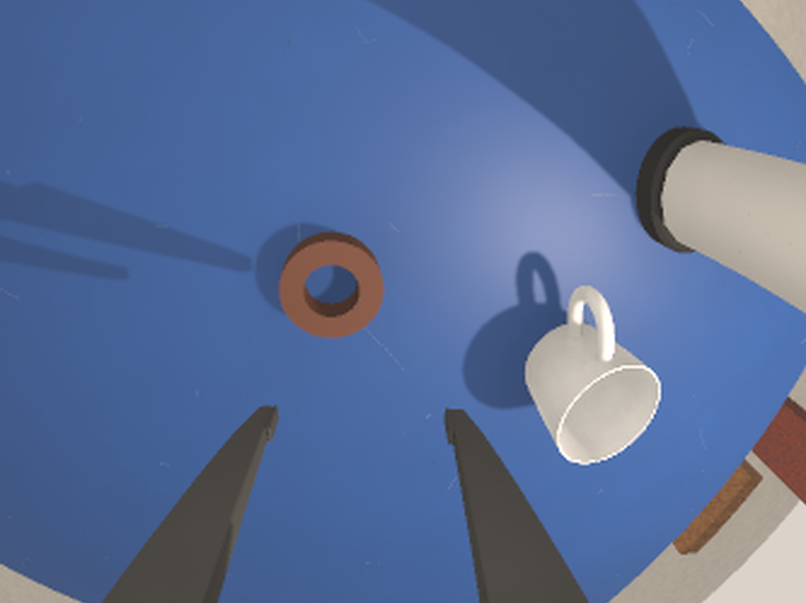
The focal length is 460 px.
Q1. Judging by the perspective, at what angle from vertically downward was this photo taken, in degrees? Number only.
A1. 26

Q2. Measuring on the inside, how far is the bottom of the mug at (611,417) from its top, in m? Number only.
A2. 0.065

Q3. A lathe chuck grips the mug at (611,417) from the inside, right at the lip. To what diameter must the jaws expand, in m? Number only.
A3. 0.076

